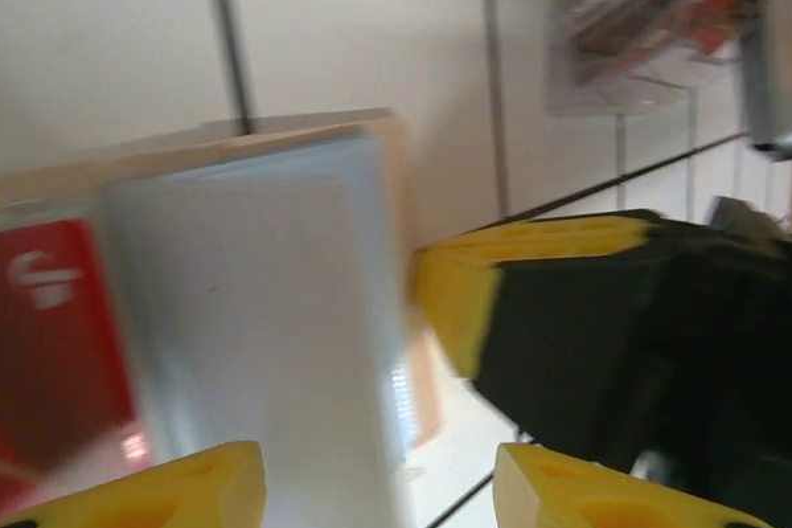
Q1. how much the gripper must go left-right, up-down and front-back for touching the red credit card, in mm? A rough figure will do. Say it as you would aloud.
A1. left sixty-two millimetres, up twelve millimetres, forward six millimetres

